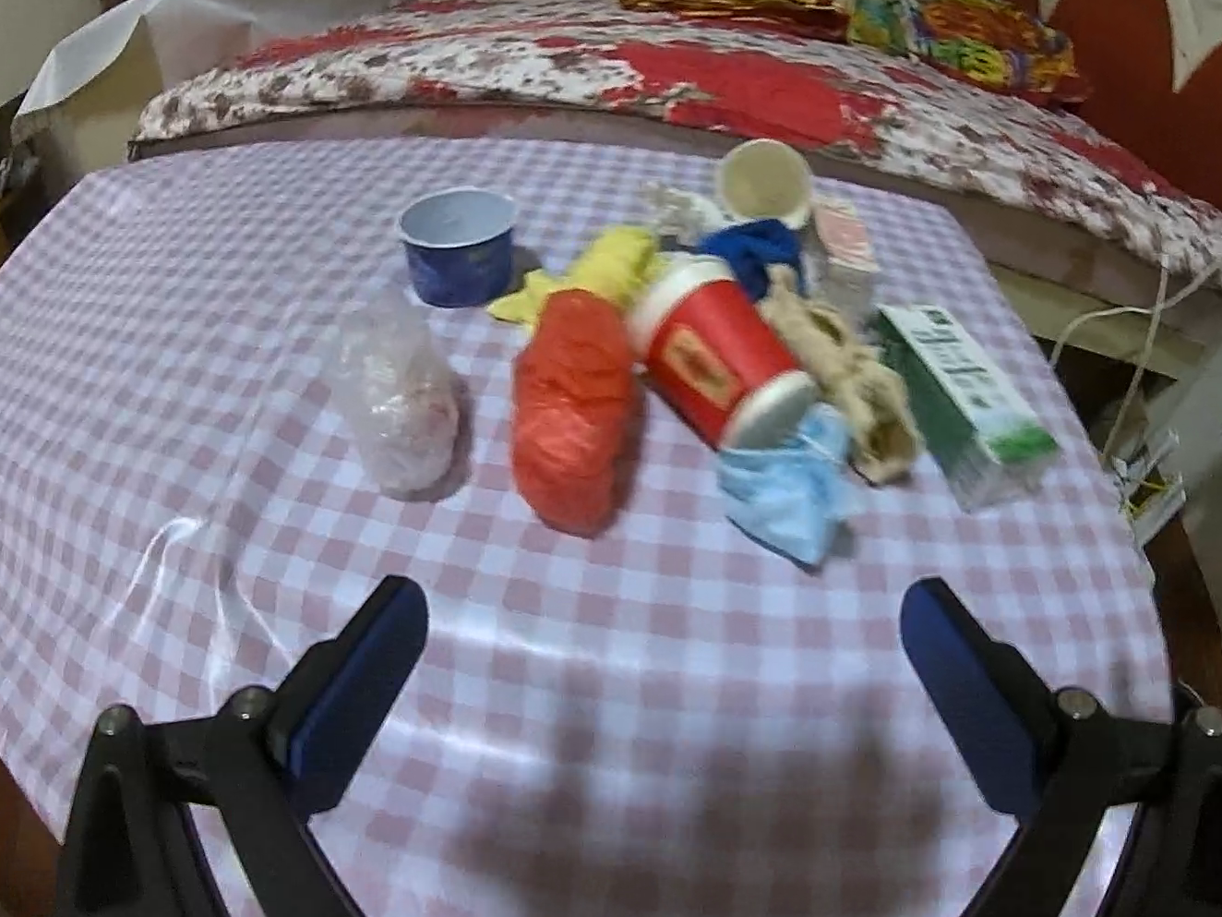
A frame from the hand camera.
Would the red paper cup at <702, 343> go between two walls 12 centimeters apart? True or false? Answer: true
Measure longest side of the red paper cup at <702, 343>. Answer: 9.2 centimeters
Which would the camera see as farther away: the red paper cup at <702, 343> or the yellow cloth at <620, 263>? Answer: the yellow cloth
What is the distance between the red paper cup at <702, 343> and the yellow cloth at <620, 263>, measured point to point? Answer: 7.5 centimeters
